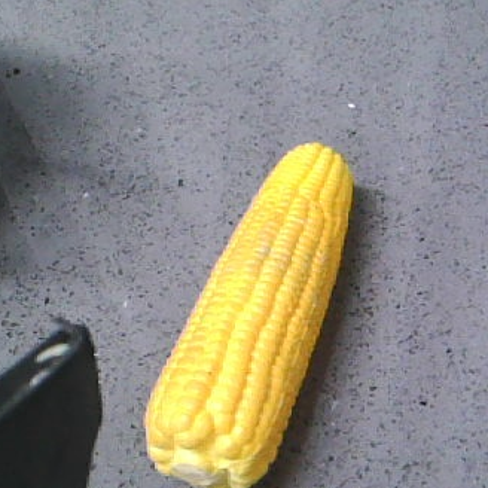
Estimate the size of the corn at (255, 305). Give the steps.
Real size ≈ 15.3 cm
Edges: (192, 484), (313, 144)
Size in the image = sqrt((313 - 192)^2 + (484 - 144)^2) = 361 px
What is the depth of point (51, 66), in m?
0.45
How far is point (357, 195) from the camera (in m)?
0.37
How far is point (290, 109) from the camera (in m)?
0.42
